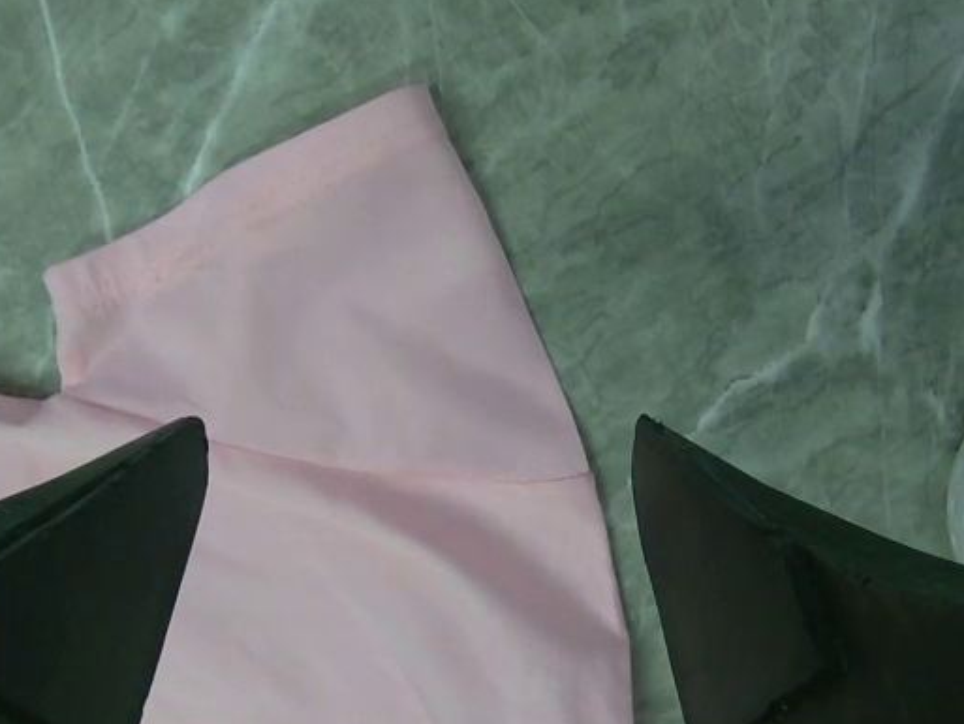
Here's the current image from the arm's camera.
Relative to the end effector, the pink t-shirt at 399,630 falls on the left.
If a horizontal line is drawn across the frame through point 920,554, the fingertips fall above it.
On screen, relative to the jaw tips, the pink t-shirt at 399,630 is lower.
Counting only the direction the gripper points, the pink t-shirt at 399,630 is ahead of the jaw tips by 0.4 in.
